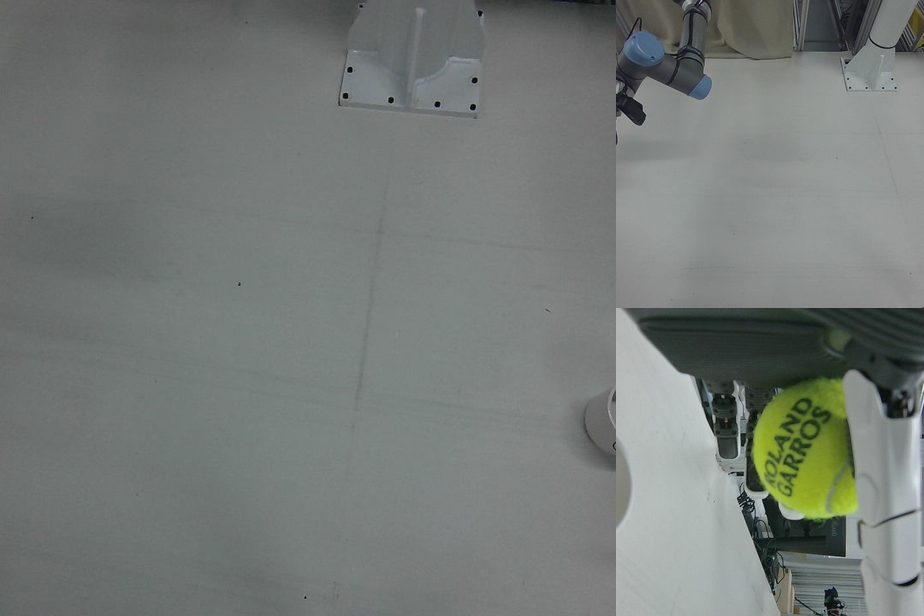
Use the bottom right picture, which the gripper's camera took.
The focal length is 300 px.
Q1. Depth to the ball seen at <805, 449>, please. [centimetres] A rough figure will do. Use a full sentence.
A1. Looking through the camera, the ball seen at <805, 449> is about 10 centimetres away.

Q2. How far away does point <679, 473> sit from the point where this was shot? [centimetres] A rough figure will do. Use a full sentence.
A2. Point <679, 473> appears at a camera distance of 55 centimetres.

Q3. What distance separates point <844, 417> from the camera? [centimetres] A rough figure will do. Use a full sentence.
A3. Looking through the camera, point <844, 417> is about 10 centimetres away.

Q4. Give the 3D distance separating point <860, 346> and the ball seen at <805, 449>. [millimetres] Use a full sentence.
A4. The segment joining point <860, 346> and the ball seen at <805, 449> has a length of 40 millimetres.

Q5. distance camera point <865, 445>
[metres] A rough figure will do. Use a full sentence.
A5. Relative to the camera, point <865, 445> sits at a depth of 0.08 metres.

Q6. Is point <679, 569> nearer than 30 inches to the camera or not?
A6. Yes

